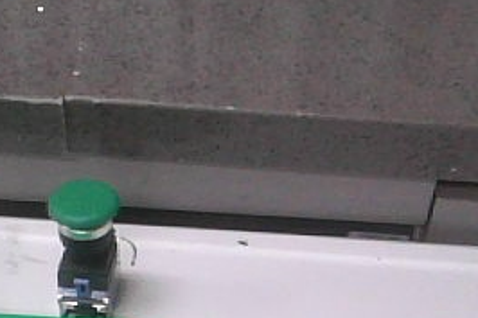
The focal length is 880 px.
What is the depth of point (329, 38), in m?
0.58
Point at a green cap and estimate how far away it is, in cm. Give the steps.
Position in the image: (87, 203)
Opposite edges: (49, 205), (119, 205)
Size in pixels = 119 - 49 = 70 px
True size ≈ 3.7 cm
Distance = focal length × true size / size in pixels = 880 × 3.7 / 70 = 46.5 cm
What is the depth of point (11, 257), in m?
0.55
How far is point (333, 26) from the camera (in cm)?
58.9
